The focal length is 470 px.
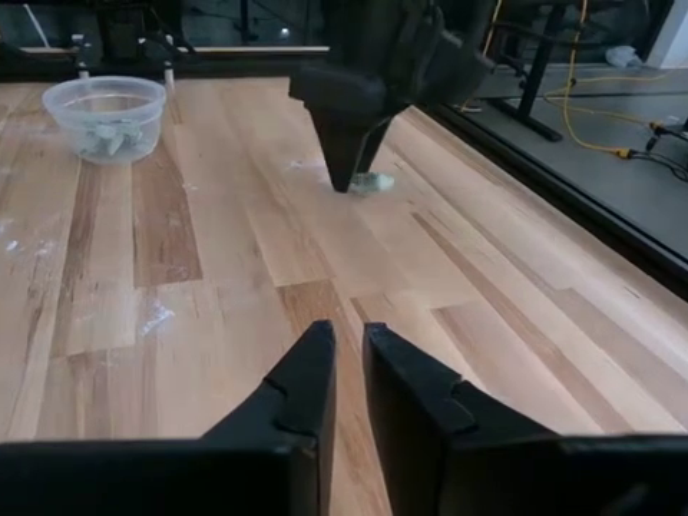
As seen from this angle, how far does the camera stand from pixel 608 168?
8.898 feet

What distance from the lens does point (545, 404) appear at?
25.1 centimetres

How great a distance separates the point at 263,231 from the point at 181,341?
123 millimetres

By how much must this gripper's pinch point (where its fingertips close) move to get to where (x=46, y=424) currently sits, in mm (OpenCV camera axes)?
(-141, 59, 95)

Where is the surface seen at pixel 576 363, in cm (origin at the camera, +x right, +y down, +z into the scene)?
(13.5, 6.1, 27.9)

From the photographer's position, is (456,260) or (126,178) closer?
(456,260)

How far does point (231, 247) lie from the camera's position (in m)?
0.33

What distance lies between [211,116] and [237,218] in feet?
0.75

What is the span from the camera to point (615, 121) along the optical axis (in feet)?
10.97

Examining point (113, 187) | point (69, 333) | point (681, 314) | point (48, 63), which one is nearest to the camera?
point (69, 333)

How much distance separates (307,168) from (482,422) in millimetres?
405

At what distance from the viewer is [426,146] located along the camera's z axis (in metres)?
0.52

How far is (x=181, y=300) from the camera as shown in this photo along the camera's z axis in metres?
0.28

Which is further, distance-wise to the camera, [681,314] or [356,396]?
[681,314]

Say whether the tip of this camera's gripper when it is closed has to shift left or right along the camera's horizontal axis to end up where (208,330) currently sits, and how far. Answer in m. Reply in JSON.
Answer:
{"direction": "left", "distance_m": 0.081}

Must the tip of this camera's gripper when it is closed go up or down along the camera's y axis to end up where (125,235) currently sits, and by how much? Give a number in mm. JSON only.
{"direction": "up", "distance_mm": 35}

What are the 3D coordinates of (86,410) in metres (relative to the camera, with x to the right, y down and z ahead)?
(-0.124, 0.074, 0.213)

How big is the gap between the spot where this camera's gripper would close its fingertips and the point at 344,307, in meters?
0.19

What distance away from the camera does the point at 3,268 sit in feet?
0.93

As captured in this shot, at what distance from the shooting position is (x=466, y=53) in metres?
0.32

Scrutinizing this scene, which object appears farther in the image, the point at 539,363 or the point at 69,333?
the point at 539,363

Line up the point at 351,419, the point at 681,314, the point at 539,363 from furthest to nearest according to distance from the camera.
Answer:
the point at 681,314
the point at 539,363
the point at 351,419

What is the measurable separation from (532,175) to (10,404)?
45.6 cm

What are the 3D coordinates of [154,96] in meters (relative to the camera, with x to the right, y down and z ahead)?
(-0.184, -0.156, 0.436)

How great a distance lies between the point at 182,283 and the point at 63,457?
27.5 centimetres

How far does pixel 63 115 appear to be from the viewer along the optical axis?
374 millimetres

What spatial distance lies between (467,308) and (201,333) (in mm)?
169
